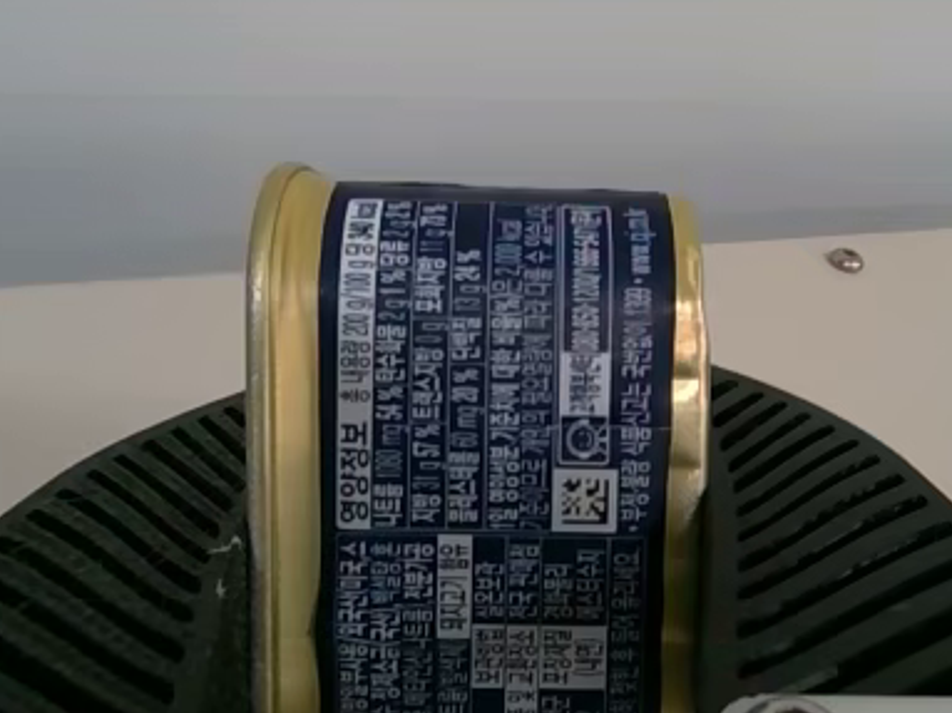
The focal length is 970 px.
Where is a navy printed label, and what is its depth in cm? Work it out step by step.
Position in the image: (495, 319)
Opposite edges: (324, 562), (659, 562)
Size in the image = 659 - 324 = 335 px
Physical size ~ 3.5 cm
Depth = focal length * physical size / size in the image = 970 * 3.5 / 335 = 10.1 cm
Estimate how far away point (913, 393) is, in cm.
32.0
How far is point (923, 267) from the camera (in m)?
0.383
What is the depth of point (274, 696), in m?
0.099
